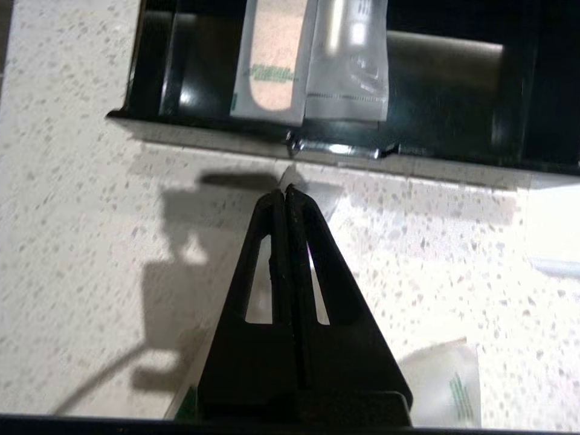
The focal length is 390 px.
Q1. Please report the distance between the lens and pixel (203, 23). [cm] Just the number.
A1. 22.7

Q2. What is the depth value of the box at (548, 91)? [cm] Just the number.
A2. 20.8

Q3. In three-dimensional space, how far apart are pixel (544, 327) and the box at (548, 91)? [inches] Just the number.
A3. 4.8

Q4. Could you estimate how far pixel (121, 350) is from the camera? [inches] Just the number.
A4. 8.5

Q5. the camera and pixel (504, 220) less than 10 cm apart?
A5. no

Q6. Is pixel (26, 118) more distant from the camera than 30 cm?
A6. no

